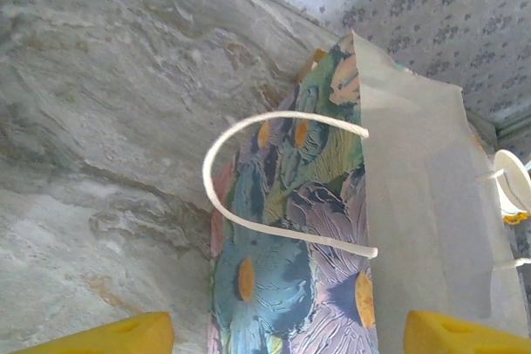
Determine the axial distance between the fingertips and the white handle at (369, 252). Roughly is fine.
Around 7 cm forward.

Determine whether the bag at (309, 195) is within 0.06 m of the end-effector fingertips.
No

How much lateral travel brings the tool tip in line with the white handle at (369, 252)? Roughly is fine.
I'd say 4 cm right.

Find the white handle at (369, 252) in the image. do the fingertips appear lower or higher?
In the image, the fingertips appear lower than the white handle at (369, 252).

